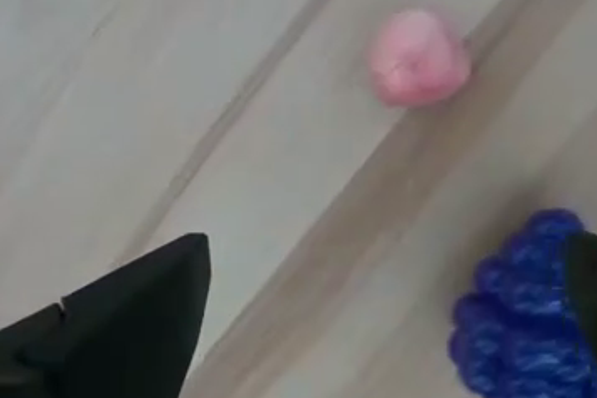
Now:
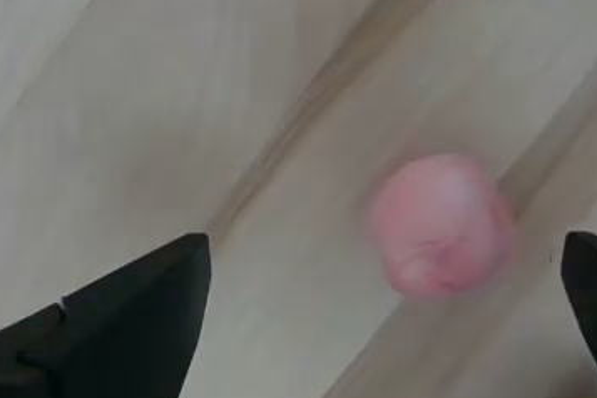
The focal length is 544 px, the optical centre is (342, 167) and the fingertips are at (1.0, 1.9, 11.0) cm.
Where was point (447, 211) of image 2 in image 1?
[418, 34]
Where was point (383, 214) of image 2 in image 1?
[377, 46]
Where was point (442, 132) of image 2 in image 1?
out of view
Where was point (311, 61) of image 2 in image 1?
out of view
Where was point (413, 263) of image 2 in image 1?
[395, 72]
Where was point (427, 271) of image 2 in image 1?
[405, 77]
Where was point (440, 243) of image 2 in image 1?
[412, 57]
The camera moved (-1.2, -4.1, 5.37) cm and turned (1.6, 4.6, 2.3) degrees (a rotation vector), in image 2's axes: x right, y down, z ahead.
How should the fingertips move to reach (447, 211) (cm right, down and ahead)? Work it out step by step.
Same point in image 1: (418, 34)
Lens distortion: small
Corrected for the turn = (418, 34) rotated by (-1.6, -4.6, -2.3) degrees = (369, 49)
Parallax in y = 49 − 211 = -162 px
Pixels from centre = 49 − 167 = -118 px
Depth = (focal length × move down − pixels from centre × move ahead) / parallax = (544 × (-4.1) − (-118) × 5.37) / (-162) = (-2230.4 − (-633.66)) / (-162) = -1596.74 / (-162) = 9.9 cm
Right of the camera = (x − centre x) × depth / focal length = (447 − 342) × 9.9 / 544 = 1.9 cm
Down from the camera = (y − centre y) × depth / focal length = (211 − 167) × 9.9 / 544 = 0.8 cm
From the fingertips = (right, down, depth) − fingertips = (1.9, 0.8, 9.9) − (1.0, 1.9, 11.0) = (0.9, -1.1, -1.1) cm
If I closed now, would that point be between the fingertips? maybe
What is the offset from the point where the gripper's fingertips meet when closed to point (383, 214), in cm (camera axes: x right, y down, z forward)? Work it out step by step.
Same point in image 1: (377, 46)
Lens distortion: small
Corrected for the turn = (377, 46) rotated by (-1.6, -4.6, -2.3) degrees = (329, 62)
Parallax in y = 62 − 214 = -152 px
Pixels from centre = 62 − 167 = -105 px
Depth = (focal length × move down − pixels from centre × move ahead) / parallax = (544 × (-4.1) − (-105) × 5.37) / (-152) = (-2230.4 − (-563.85)) / (-152) = -1666.55 / (-152) = 11.0 cm
Right of the camera = (x − centre x) × depth / focal length = (383 − 342) × 11.0 / 544 = 0.8 cm
Down from the camera = (y − centre y) × depth / focal length = (214 − 167) × 11.0 / 544 = 1.0 cm
From the fingertips = (right, down, depth) − fingertips = (0.8, 1.0, 11.0) − (1.0, 1.9, 11.0) = (-0.2, -0.9, 0.0) cm
If I closed now, would that point be between the fingertips? yes
